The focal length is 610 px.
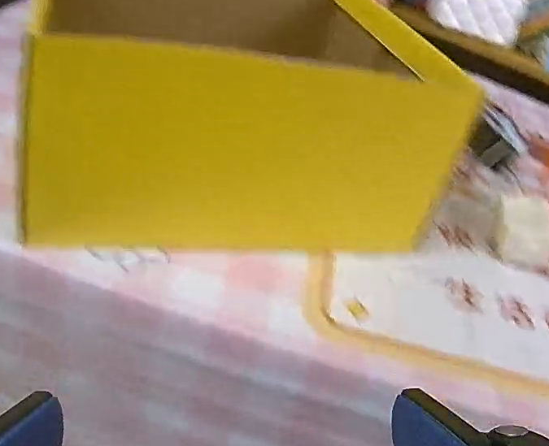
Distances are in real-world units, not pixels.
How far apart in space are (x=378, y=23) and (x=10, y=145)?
0.877ft

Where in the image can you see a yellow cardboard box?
(235,146)

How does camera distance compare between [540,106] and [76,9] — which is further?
[540,106]

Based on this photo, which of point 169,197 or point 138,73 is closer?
point 138,73

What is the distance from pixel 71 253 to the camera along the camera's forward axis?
0.995ft

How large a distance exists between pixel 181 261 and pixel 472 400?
171 millimetres

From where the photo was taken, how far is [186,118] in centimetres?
27.8

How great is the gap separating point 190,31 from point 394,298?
26.5 centimetres

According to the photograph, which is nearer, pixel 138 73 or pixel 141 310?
pixel 138 73

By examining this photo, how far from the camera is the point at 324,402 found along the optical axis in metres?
0.301

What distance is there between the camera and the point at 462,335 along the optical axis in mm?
334

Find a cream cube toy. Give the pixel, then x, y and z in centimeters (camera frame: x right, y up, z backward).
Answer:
(524, 227), at (17.5, -0.2, -40.2)

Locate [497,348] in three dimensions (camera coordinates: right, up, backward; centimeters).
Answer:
(13.1, -7.2, -33.4)

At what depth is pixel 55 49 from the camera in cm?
23.9

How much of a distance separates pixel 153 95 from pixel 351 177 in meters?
0.119

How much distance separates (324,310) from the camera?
0.322m

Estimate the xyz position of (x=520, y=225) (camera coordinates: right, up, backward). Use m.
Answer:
(0.173, 0.000, -0.403)

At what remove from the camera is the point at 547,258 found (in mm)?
407

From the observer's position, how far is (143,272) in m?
0.307
